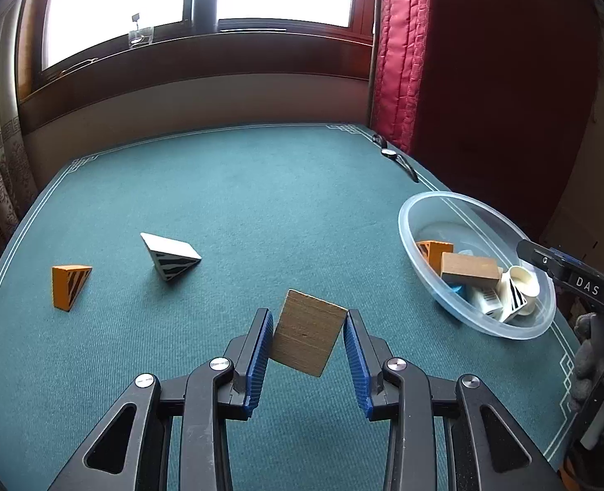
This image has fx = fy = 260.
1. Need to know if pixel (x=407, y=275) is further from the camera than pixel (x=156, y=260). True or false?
True.
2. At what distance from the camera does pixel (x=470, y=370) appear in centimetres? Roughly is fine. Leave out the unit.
16
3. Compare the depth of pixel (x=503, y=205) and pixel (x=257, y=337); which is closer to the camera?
pixel (x=257, y=337)
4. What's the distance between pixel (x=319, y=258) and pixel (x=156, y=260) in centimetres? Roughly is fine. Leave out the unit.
15
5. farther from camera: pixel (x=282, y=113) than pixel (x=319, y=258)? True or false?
True.
